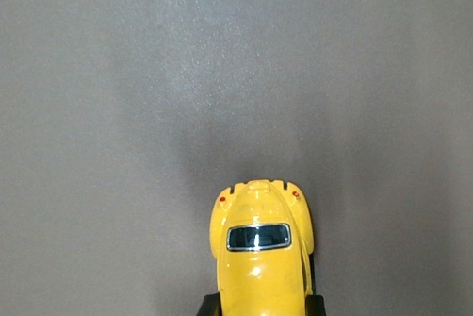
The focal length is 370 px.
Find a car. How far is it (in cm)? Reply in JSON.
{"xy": [260, 225], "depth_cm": 15.0}
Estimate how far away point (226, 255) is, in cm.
15.0
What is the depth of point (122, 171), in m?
0.17
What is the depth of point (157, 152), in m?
0.17
